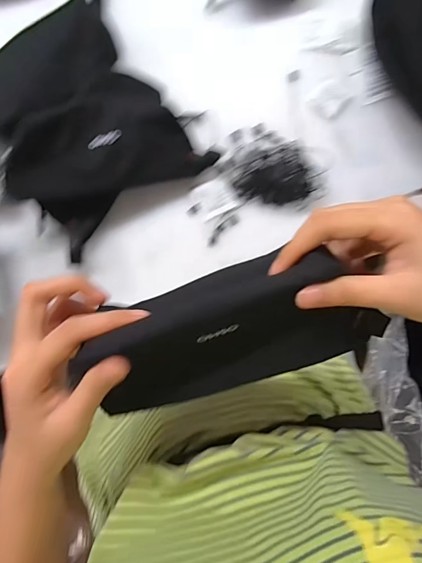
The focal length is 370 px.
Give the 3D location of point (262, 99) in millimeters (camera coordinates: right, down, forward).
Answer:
(62, -220, 426)

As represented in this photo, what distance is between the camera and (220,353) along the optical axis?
0.26 m

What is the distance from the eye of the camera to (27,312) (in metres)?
0.24

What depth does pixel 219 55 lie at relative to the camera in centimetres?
42.7

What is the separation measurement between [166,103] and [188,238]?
0.16 meters

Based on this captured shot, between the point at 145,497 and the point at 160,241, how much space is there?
0.24 meters

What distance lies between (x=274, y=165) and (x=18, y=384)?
33.1cm

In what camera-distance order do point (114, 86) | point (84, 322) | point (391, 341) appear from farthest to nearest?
point (391, 341) → point (114, 86) → point (84, 322)

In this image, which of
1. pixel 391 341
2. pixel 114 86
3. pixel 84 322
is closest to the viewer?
pixel 84 322

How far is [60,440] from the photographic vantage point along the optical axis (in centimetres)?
24.4

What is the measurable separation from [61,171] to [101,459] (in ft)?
1.05

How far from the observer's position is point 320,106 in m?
0.42

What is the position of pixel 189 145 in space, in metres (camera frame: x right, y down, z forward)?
(-0.024, -0.151, 0.394)

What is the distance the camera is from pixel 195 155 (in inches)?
15.72

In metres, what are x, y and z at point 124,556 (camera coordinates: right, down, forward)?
(-0.060, 0.188, 0.279)

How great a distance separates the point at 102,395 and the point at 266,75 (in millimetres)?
397

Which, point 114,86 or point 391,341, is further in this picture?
point 391,341

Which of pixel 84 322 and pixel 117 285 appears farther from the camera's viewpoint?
pixel 117 285

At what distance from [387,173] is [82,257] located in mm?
363

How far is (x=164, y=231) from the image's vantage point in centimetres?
42.4

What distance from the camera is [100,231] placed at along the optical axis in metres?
0.42

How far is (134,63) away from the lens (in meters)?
0.41

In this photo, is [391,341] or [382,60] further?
[391,341]
